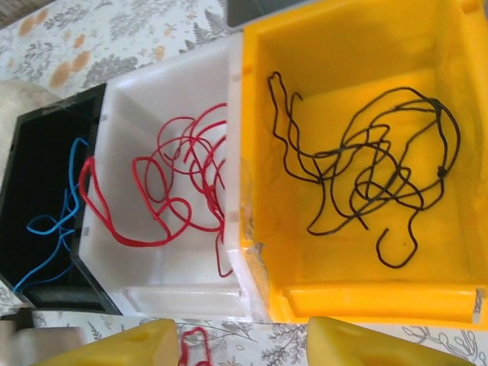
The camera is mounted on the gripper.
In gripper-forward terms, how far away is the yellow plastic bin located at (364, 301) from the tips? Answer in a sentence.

Projected onto the approach axis, the distance from the fingertips to the yellow plastic bin located at (364, 301) comes to 0.065 metres.

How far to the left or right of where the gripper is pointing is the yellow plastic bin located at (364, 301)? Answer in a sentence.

The left-right offset of the yellow plastic bin located at (364, 301) with respect to the end effector is 0.064 metres to the right.

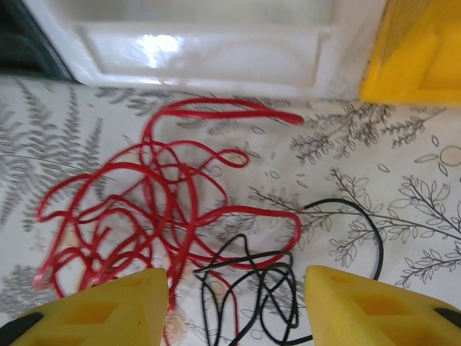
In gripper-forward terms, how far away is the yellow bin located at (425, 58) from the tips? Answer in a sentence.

Projected onto the approach axis, the distance from the fingertips to the yellow bin comes to 0.018 metres.

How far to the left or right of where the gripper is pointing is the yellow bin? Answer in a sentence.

The left-right offset of the yellow bin with respect to the end effector is 0.055 metres to the right.

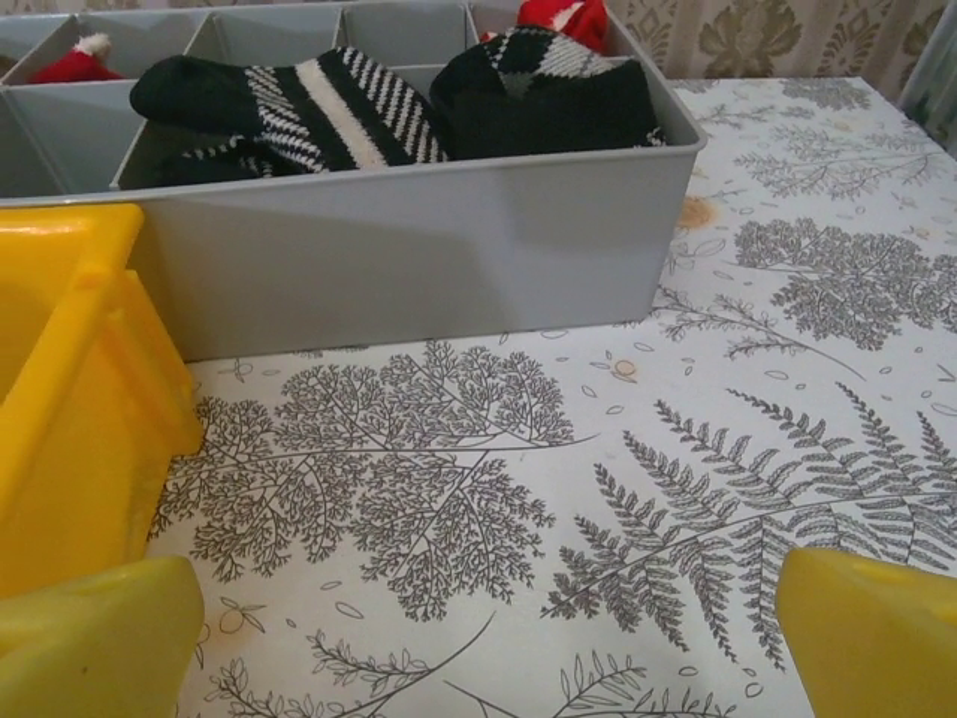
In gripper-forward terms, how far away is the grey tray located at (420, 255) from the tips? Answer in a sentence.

Projected onto the approach axis, the distance from the fingertips to the grey tray located at (420, 255) comes to 0.127 metres.

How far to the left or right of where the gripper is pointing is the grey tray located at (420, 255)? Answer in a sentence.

The left-right offset of the grey tray located at (420, 255) with respect to the end effector is 0.021 metres to the left.

